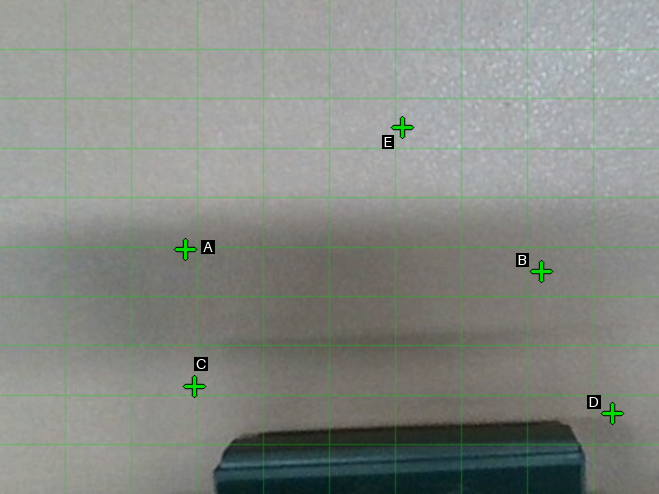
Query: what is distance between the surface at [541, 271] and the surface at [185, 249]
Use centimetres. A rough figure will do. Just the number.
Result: 7
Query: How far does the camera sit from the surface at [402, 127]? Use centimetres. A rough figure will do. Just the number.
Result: 15
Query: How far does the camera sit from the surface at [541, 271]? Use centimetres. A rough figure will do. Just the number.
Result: 15
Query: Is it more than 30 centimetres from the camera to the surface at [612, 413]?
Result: No.
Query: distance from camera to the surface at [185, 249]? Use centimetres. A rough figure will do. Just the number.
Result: 16
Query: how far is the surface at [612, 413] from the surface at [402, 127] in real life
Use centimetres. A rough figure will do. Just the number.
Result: 7
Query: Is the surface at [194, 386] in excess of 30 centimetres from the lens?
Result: No.
